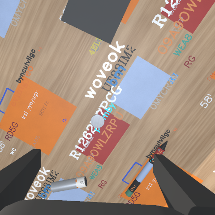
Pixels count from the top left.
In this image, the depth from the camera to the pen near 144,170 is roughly 272 mm.
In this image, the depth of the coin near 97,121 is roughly 261 mm.
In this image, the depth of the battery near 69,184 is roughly 274 mm.
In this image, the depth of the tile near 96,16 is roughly 228 mm.
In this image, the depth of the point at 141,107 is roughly 258 mm.
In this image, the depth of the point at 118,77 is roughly 249 mm.
